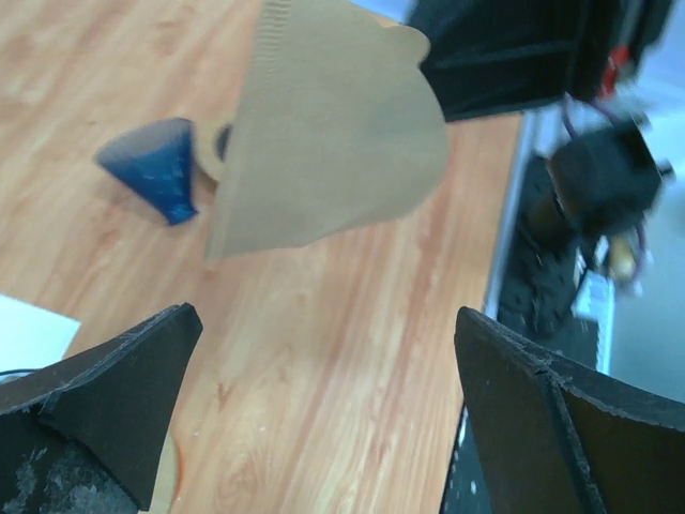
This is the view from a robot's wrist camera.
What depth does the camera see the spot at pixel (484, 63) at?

6.6 in.

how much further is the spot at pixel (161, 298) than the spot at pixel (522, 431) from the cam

12.3 in.

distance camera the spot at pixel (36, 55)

19.4 in.

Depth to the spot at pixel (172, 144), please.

16.2 in.

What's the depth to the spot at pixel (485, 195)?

20.4 in.

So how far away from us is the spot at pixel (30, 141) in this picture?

17.8 in.

